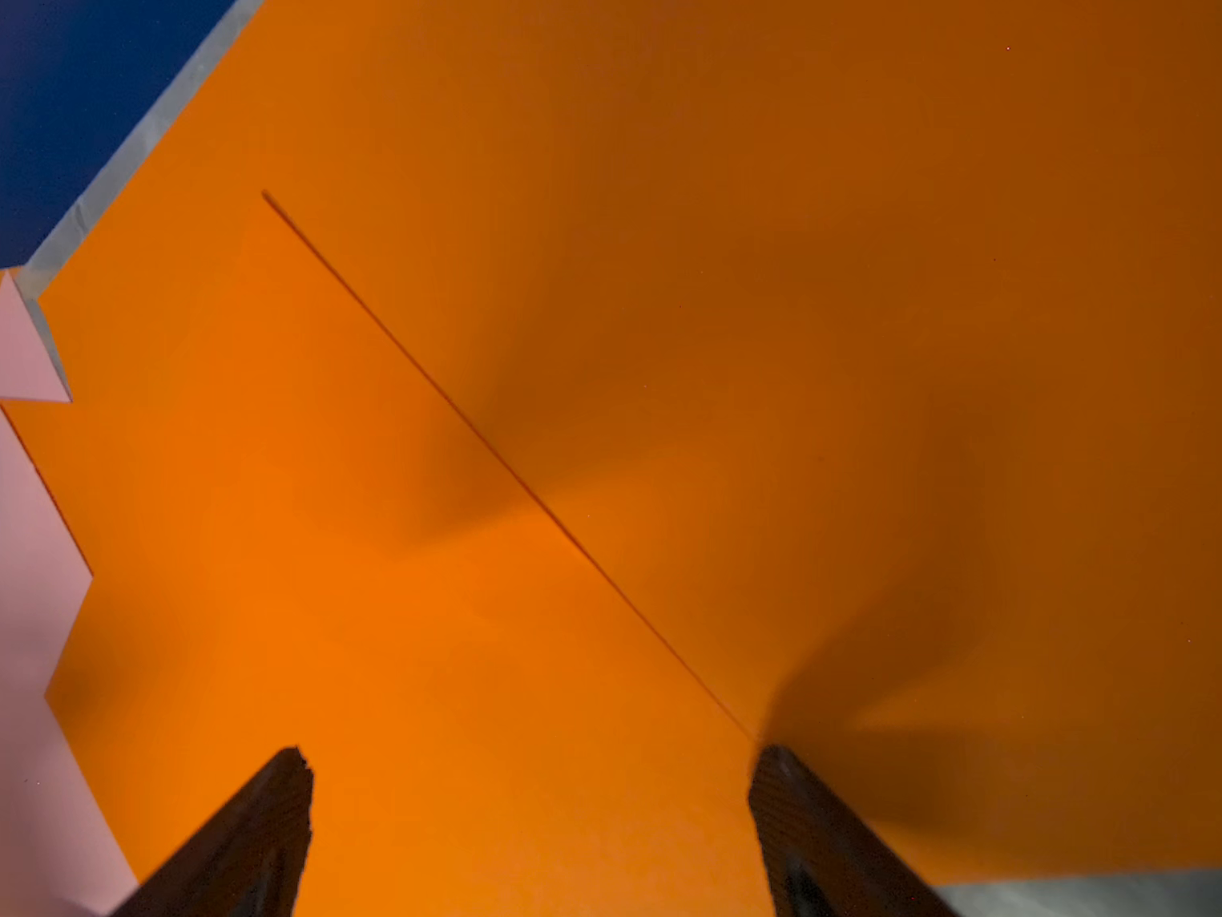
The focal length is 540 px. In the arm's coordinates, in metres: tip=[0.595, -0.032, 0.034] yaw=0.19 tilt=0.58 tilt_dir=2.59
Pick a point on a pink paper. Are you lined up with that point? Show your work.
Pink paper: pixel (12, 870)
Going straight down, the gripper lands at: (582, 713)
Offset right in the picture ≈ -0.285 m
Offset up in the picture ≈ -0.140 m
Picture right, in the arm's axes = (cos(yaw), sin(yaw)) = (cos(0.19), sin(0.19)) = (0.982, 0.189)
Picture up, in the arm's axes = (-sin(yaw), cos(yaw)) = (-0.189, 0.982)
Move = offset right × picture right + offset up × picture up = -0.285 × (0.982, 0.189) + (-0.140) × (-0.189, 0.982) = (-0.253, -0.191) m
New position = tip + move = (0.595, -0.032) + (-0.253, -0.191) = (0.342, -0.223) m
Distance to move = √((-0.253)² + (-0.191)²) = 0.317 m
Lined up (within 0.02 m)? 0.317 ≥ 0.02, so no
